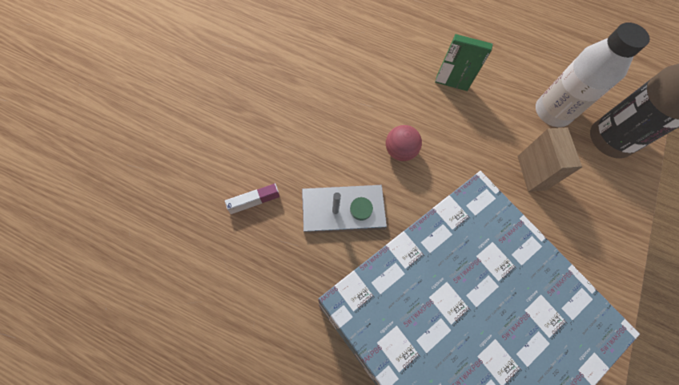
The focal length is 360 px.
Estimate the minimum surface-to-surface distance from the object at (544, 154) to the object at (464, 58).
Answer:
101mm
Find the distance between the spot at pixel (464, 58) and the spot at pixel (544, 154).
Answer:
137mm
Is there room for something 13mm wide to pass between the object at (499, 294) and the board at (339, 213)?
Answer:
yes
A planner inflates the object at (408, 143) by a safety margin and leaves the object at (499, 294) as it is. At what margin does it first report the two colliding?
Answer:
61mm
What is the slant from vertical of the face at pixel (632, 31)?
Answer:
90°
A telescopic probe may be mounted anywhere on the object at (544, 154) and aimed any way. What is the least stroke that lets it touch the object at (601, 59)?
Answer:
50mm
